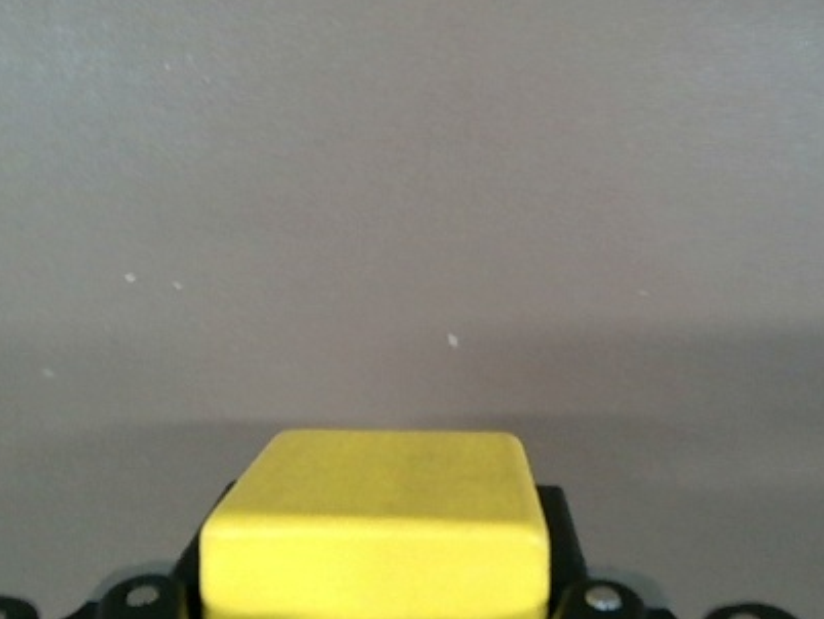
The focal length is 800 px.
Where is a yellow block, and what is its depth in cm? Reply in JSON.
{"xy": [376, 560], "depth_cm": 11.1}
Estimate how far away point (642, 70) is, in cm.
22.0
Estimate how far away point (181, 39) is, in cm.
21.5
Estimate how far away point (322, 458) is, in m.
0.14
